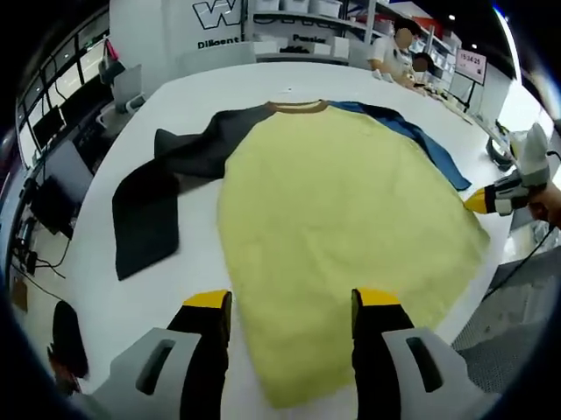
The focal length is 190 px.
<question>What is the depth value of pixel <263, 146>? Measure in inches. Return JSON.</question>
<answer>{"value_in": 9.7}</answer>
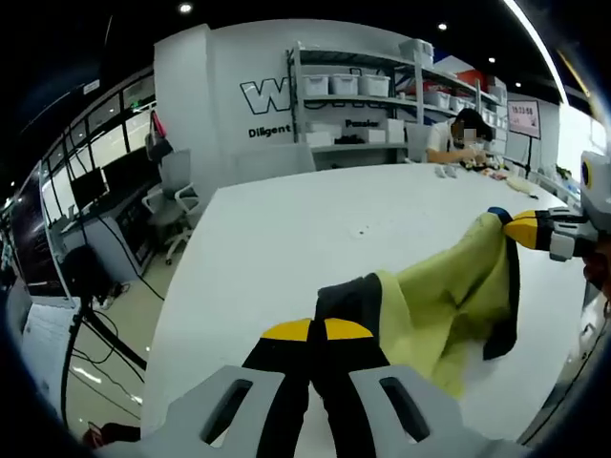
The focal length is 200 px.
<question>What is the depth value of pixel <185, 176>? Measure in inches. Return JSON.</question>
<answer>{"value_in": 64.1}</answer>
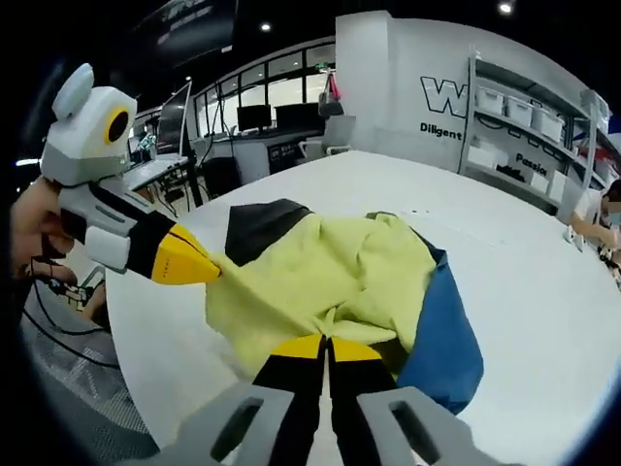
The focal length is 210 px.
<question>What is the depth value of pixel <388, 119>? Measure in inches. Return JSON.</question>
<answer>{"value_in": 81.7}</answer>
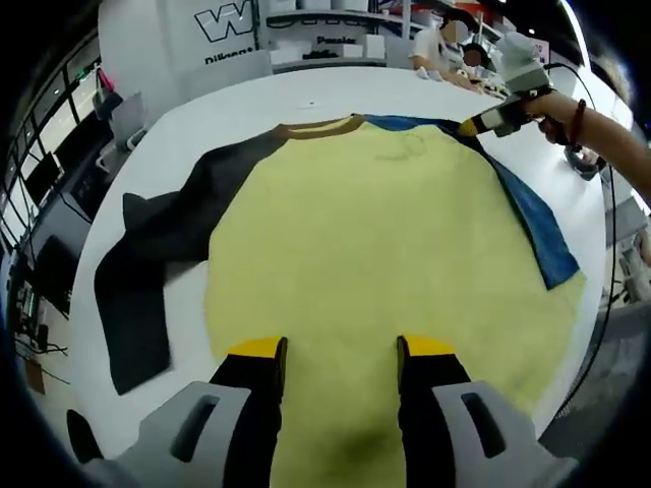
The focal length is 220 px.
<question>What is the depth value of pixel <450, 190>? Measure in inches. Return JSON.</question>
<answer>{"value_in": 7.8}</answer>
